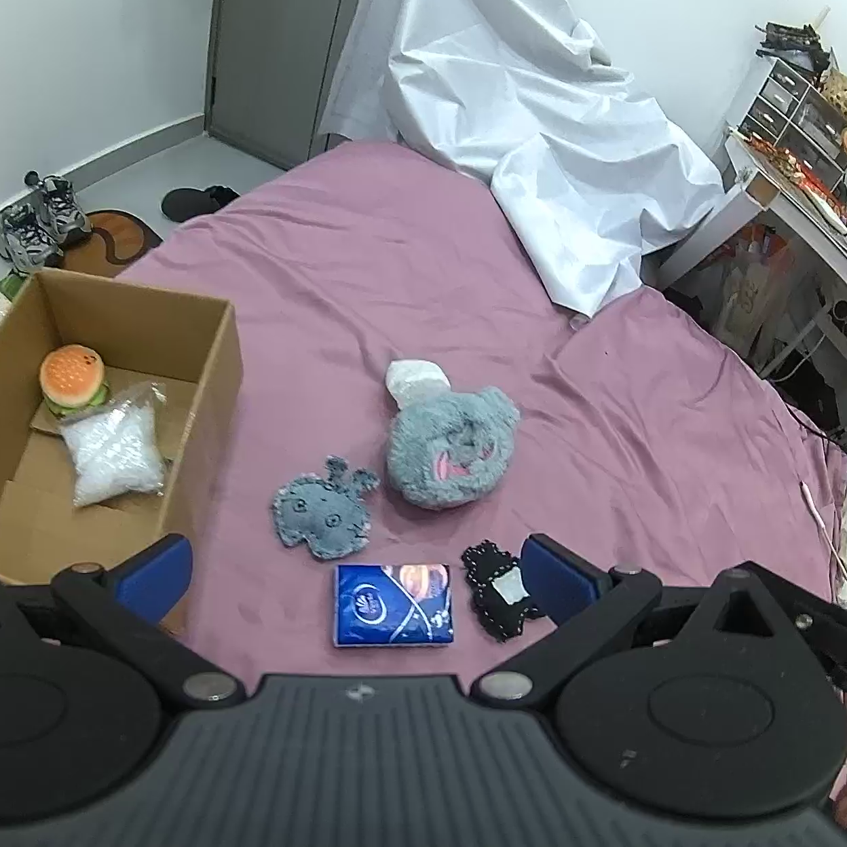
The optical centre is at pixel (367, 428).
Where would the fluffy grey plush be in the camera's coordinate system (x right, y down, z forward)? Give x, y, z in cm. -> (6.1, 1.9, 32.2)
With the camera at the origin and axes x right, y down, z forward, what are the coordinates of the blue tissue pack in cm? -> (2.2, 11.1, 28.5)
How is the burger toy positioned relative to the camera? Give its x, y, z in cm, where the axes are x right, y down, z forward. -> (-19.8, -2.7, 31.0)
Determine the 3D coordinates of the flat grey felt creature in the camera frame, defined as x right, y down, z forward, and express them in cm. -> (-2.2, 5.9, 31.5)
